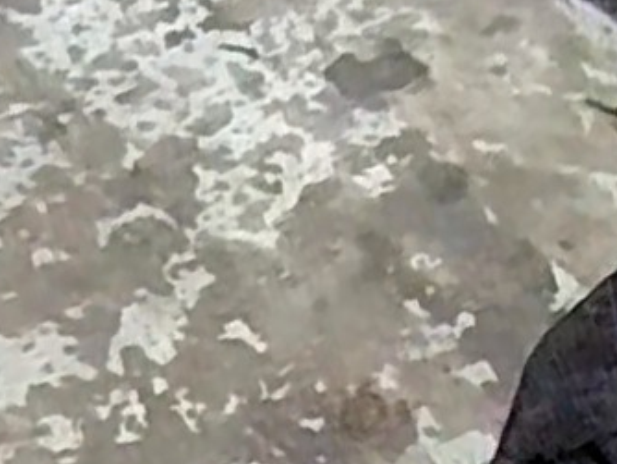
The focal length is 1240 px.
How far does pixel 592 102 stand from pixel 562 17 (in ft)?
0.26

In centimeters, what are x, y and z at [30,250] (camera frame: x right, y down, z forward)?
(-14.6, 1.0, 64.7)

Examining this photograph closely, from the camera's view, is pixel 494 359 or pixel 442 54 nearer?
pixel 494 359

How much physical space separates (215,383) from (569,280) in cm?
19.4

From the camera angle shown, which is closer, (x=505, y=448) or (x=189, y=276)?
(x=505, y=448)

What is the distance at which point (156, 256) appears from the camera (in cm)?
64.8

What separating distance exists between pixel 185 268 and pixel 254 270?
36mm

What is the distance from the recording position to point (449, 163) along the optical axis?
70.1cm

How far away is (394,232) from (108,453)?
0.20 meters

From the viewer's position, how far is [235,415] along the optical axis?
0.59 meters

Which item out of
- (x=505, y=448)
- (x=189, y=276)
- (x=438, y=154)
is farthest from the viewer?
(x=438, y=154)

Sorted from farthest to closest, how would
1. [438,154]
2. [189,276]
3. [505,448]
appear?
[438,154], [189,276], [505,448]

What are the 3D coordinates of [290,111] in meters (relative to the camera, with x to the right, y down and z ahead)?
(-0.010, -0.069, 0.720)

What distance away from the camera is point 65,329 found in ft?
2.00

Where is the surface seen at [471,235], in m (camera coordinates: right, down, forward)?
(0.088, 0.002, 0.669)

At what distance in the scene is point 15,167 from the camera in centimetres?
67.8

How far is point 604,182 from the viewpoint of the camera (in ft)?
2.28

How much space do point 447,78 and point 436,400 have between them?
225mm

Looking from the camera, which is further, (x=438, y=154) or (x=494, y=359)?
(x=438, y=154)

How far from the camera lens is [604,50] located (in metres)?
0.77

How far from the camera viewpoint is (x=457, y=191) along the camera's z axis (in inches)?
27.09

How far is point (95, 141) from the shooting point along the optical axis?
70.2cm

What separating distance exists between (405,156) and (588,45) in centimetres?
15.2
